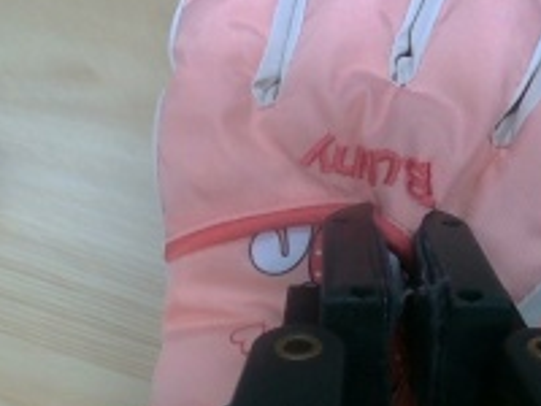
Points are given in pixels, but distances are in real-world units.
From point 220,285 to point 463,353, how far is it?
0.190 feet

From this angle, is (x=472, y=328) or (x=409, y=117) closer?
(x=472, y=328)

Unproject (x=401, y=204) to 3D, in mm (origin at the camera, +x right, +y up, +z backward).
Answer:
(28, 0, -123)

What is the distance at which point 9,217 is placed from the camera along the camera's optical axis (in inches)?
7.78

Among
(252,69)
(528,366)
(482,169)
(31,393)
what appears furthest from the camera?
(31,393)

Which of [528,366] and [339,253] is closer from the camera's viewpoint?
[528,366]

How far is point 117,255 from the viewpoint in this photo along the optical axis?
19.2 centimetres

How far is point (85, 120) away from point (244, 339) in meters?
0.130

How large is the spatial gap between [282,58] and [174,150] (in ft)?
0.116

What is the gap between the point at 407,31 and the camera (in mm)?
145

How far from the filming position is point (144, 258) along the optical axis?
7.54 inches

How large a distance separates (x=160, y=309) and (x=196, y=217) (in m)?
0.066

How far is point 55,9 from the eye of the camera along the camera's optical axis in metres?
0.237

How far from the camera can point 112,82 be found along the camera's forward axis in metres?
0.222

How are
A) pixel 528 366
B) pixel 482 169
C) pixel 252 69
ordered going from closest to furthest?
pixel 528 366 → pixel 482 169 → pixel 252 69

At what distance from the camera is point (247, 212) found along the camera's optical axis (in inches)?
4.90

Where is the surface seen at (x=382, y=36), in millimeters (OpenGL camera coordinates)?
(28, 41, -143)

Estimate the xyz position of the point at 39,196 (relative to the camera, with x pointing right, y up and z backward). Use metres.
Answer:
(-0.075, 0.002, -0.201)

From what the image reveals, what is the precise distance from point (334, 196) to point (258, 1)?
0.058 metres

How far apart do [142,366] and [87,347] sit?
1.7 cm

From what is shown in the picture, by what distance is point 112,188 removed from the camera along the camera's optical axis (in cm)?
20.3

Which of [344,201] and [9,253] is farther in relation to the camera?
[9,253]

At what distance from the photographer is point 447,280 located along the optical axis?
0.079 metres
